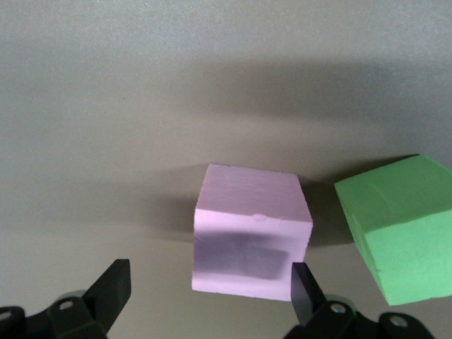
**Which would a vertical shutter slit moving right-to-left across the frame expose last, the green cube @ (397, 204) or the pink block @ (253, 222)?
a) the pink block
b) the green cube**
a)

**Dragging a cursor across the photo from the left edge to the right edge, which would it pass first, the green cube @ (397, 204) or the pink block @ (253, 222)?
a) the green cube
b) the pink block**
b)

